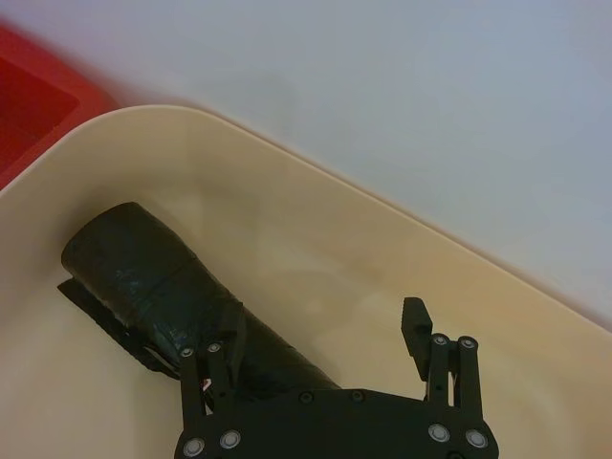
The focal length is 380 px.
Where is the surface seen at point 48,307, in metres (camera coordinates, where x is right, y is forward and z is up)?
(-0.131, 0.188, -0.039)

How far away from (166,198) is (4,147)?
9.5cm

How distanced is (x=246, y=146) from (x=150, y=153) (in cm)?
5.4

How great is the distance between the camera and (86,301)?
191 millimetres

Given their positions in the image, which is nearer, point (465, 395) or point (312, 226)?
point (465, 395)

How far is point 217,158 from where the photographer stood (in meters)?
0.193

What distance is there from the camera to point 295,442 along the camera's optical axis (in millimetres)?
96

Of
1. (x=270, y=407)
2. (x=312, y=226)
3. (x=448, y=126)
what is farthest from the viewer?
(x=312, y=226)

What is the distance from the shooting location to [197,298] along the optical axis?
0.585ft

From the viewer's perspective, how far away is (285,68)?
142 mm

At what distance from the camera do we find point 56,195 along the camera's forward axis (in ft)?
0.545

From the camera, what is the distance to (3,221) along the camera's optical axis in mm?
146

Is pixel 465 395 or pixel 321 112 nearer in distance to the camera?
pixel 465 395

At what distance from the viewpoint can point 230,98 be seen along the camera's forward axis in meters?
0.168

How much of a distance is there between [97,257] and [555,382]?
0.265 meters

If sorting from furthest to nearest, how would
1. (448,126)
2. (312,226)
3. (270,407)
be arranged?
(312,226)
(448,126)
(270,407)

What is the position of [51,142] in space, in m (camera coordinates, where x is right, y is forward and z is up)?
(-0.111, 0.161, 0.037)

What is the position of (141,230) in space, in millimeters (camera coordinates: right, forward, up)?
(-83, 186, -1)

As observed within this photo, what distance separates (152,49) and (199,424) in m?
0.151

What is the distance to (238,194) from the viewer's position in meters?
0.210

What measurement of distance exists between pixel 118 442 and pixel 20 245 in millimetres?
104

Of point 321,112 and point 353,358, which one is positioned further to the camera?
point 353,358
